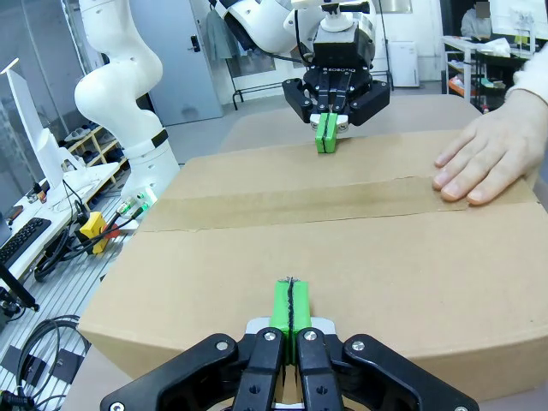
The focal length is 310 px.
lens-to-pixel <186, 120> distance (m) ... 3.9
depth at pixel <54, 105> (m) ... 2.4
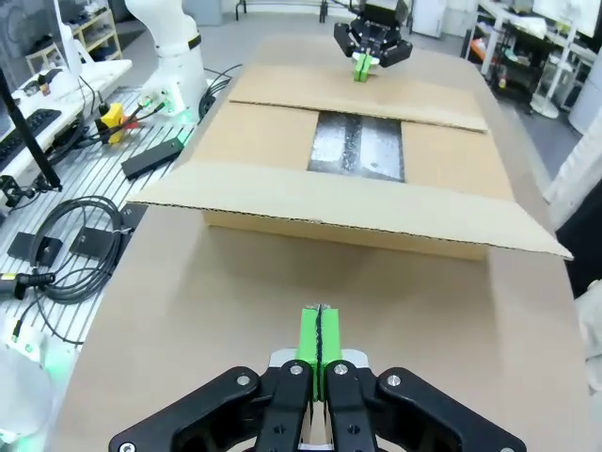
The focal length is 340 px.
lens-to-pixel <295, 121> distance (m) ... 0.4
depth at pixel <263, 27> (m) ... 3.2
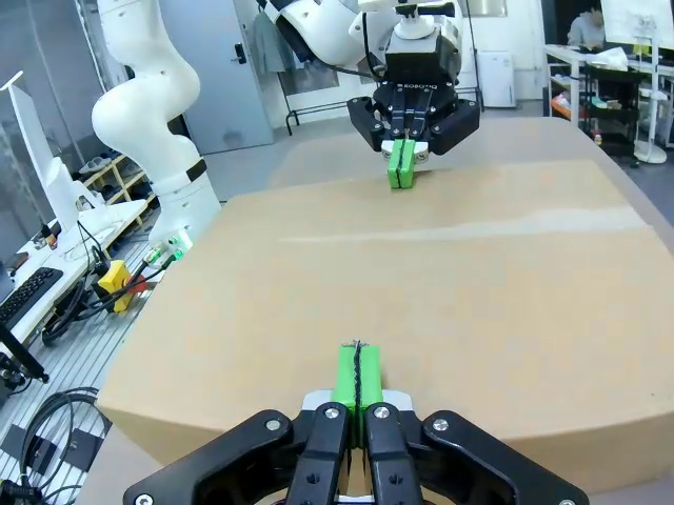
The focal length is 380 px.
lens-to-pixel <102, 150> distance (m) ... 2.8
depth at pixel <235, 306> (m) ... 0.2
